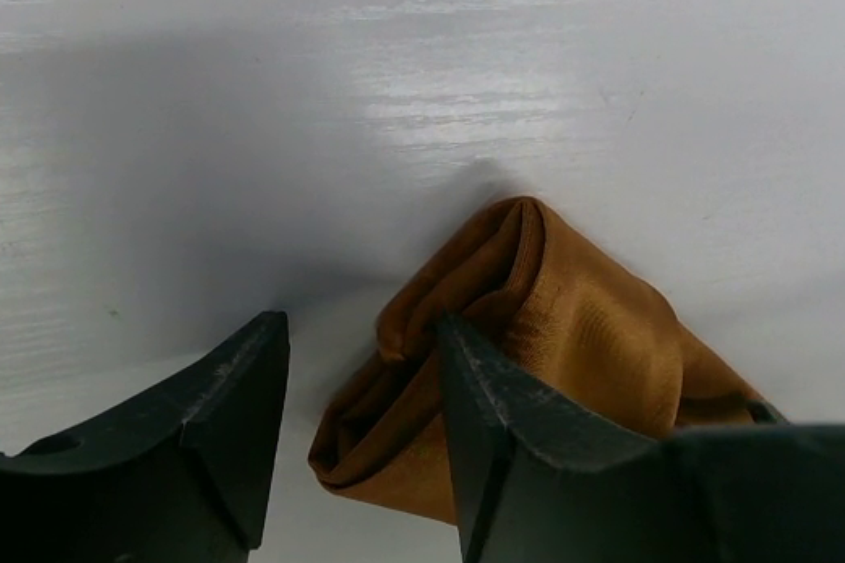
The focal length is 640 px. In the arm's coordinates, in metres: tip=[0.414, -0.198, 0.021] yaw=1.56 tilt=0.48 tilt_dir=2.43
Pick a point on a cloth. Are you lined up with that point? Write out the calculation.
Cloth: at (566, 312)
Spot straight below the gripper: (355, 311)
Error right in the image: about 0.044 m
Error up in the image: about 0.003 m
Image right, in the arm's axes = (cos(yaw), sin(yaw)) = (cos(1.56), sin(1.56)) = (0.011, 1.000)
Image up, in the arm's axes = (-sin(yaw), cos(yaw)) = (-1.000, 0.011)
Move = error right * image right + error up * image up = 0.044 * (0.011, 1.000) + 0.003 * (-1.000, 0.011) = (-0.003, 0.044) m
Goal = tip + move = (0.414, -0.198) + (-0.003, 0.044) = (0.411, -0.154) m
Length of the move = sqrt((-0.003)^2 + 0.044^2) = 0.044 m
Lined up (within 0.02 m)? 0.044 >= 0.02, so no
